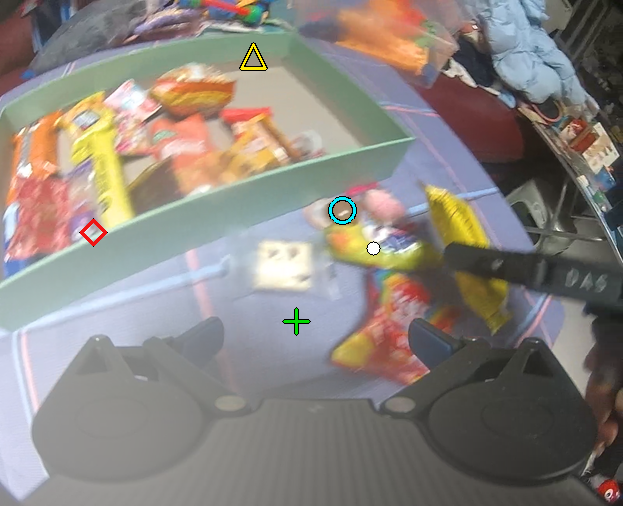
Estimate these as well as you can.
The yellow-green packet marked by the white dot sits 8.3 inches from the camera.
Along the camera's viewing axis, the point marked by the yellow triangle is 12.2 inches out.
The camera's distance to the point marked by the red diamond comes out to 6.2 inches.
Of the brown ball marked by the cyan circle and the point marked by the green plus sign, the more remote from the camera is the brown ball marked by the cyan circle.
